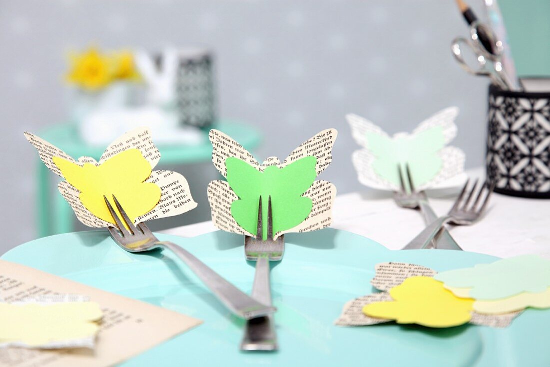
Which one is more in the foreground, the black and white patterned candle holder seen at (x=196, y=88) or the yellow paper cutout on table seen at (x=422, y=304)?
yellow paper cutout on table
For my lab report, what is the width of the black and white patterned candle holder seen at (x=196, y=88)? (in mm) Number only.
55
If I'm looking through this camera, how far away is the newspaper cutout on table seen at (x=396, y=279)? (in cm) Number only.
50.5
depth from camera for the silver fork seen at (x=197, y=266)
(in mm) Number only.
507
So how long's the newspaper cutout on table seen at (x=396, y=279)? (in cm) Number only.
8.9
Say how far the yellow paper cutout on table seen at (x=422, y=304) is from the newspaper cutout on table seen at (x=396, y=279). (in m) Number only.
0.036
